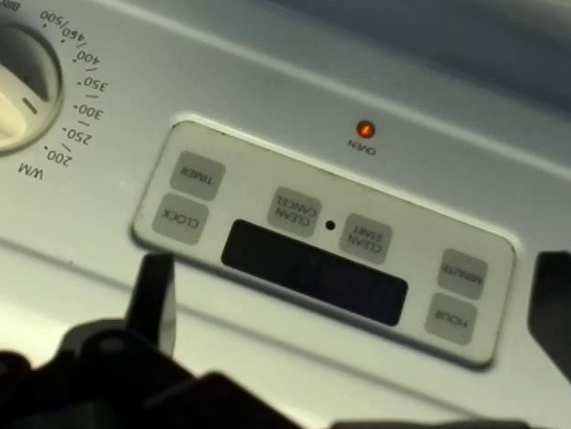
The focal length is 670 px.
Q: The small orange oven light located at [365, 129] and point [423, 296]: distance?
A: about 0.070 meters
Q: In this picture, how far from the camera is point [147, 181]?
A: about 0.250 meters
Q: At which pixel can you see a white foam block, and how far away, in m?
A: not in the image
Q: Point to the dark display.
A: [315, 272]
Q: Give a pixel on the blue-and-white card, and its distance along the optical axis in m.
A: not in the image
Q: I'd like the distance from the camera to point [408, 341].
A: about 0.255 meters
